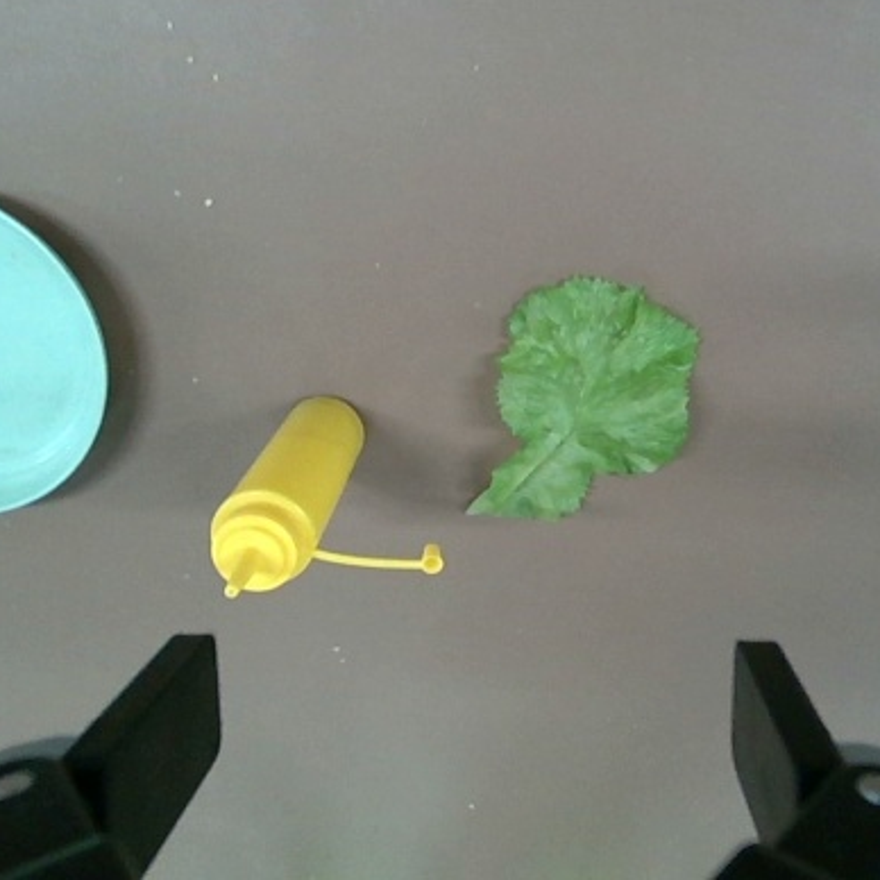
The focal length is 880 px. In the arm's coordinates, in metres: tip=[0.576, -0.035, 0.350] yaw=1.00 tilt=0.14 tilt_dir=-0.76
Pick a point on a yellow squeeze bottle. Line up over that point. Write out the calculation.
Yellow squeeze bottle: pixel (273, 518)
Where the gripper would land: (533, 293)
Gap right in the picture: about -0.113 m
Gap up in the picture: about -0.074 m
Picture right, in the arm's axes = (cos(yaw), sin(yaw)) = (cos(1.00), sin(1.00)) = (0.540, 0.841)
Picture up, in the arm's axes = (-sin(yaw), cos(yaw)) = (-0.841, 0.540)
Move = gap right * picture right + gap up * picture up = -0.113 * (0.540, 0.841) + (-0.074) * (-0.841, 0.540) = (0.001, -0.135) m
Goal = tip + move = (0.576, -0.035) + (0.001, -0.135) = (0.577, -0.170) m
Distance to move = sqrt(0.001^2 + (-0.135)^2) = 0.135 m
Lined up before moving (within 0.02 m)? 0.135 >= 0.02, so no
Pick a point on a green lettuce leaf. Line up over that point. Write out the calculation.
Green lettuce leaf: pixel (595, 364)
Where the gripper would land: (533, 293)
Gap right in the picture: about 0.035 m
Gap up in the picture: about -0.040 m
Picture right, in the arm's axes = (cos(yaw), sin(yaw)) = (cos(1.00), sin(1.00)) = (0.540, 0.841)
Picture up, in the arm's axes = (-sin(yaw), cos(yaw)) = (-0.841, 0.540)
Move = gap right * picture right + gap up * picture up = 0.035 * (0.540, 0.841) + (-0.040) * (-0.841, 0.540) = (0.053, 0.008) m
Goal = tip + move = (0.576, -0.035) + (0.053, 0.008) = (0.629, -0.027) m
Distance to move = sqrt(0.053^2 + 0.008^2) = 0.054 m
Lined up before moving (within 0.02 m)? 0.054 >= 0.02, so no
